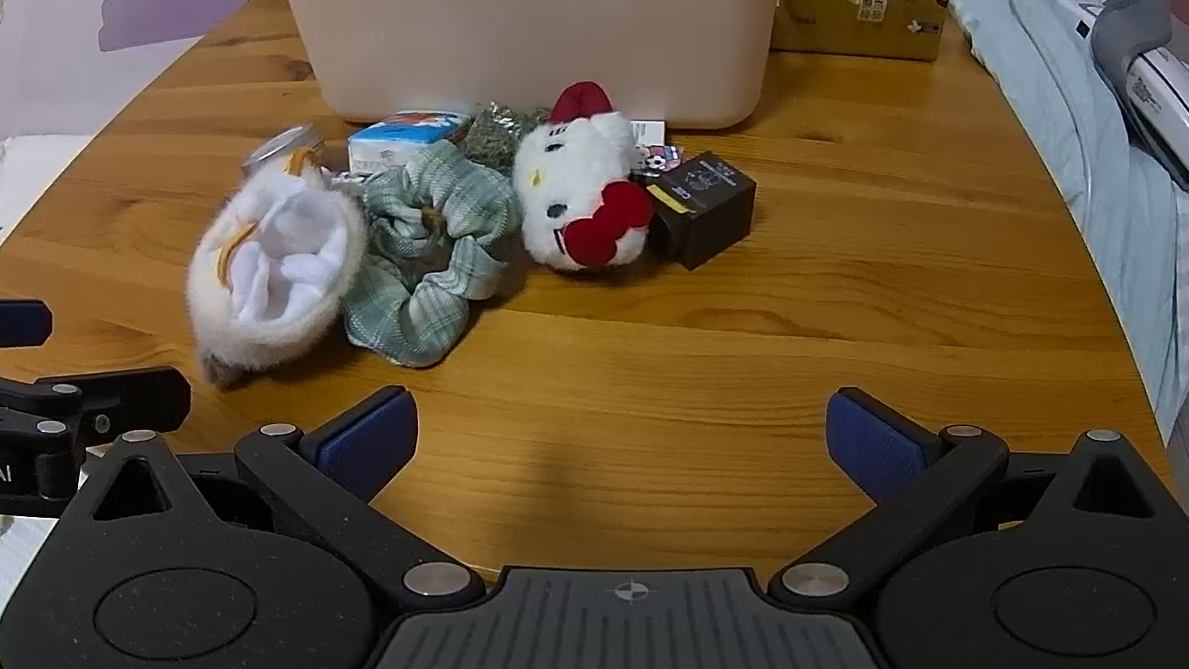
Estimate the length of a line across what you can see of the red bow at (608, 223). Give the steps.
Physical size ≈ 4.0 cm
Edges: (570, 258), (644, 191)
Size in the image = sqrt((644 - 570)^2 + (258 - 191)^2) = 100 px
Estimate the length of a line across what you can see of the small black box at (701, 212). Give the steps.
Physical size ≈ 4.2 cm
Edges: (674, 168), (724, 248)
Size in the image = sqrt((724 - 674)^2 + (248 - 168)^2) = 94 px
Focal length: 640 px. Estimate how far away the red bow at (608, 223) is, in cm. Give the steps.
Distance = focal length * physical size / size in the image = 640 * 4.0 / 100 = 25.6 cm
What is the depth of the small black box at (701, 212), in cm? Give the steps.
Distance = focal length * physical size / size in the image = 640 * 4.2 / 94 = 28.6 cm
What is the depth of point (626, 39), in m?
0.31
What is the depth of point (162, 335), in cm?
25.6
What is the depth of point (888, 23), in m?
0.41
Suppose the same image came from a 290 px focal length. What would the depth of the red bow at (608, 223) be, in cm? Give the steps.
Distance = focal length * physical size / size in the image = 290 * 4.0 / 100 = 11.6 cm
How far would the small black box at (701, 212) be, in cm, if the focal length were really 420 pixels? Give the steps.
Distance = focal length * physical size / size in the image = 420 * 4.2 / 94 = 18.8 cm
